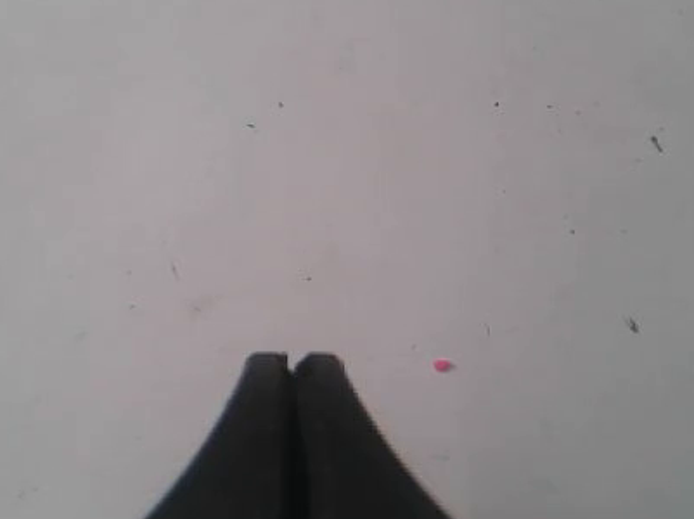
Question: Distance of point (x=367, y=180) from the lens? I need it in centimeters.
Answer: Around 29.5 centimeters.

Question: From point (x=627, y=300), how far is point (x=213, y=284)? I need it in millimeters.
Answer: The distance is about 126 millimeters.

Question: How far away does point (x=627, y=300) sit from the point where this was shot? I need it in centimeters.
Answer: 26.5 centimeters.

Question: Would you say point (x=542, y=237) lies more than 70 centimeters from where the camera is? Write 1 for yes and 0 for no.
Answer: 0

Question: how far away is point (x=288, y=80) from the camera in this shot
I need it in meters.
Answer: Somewhere near 0.327 meters.

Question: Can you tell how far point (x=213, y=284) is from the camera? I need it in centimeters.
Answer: 27.3 centimeters.

